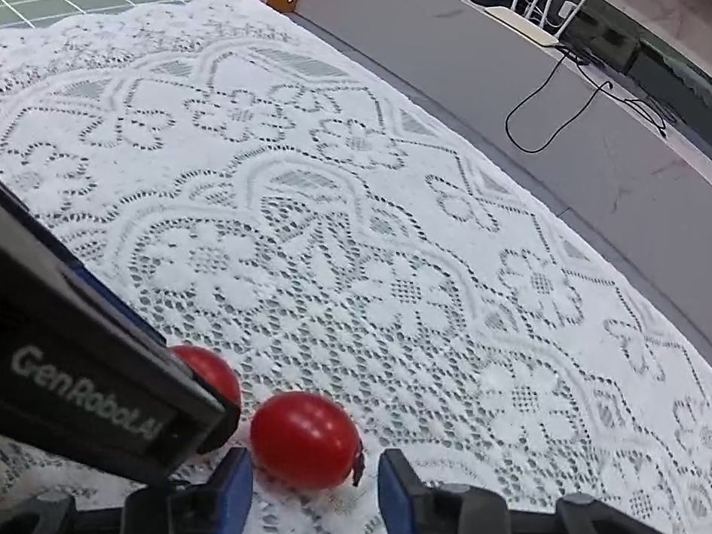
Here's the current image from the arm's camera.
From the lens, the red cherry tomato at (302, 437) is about 7 in away.
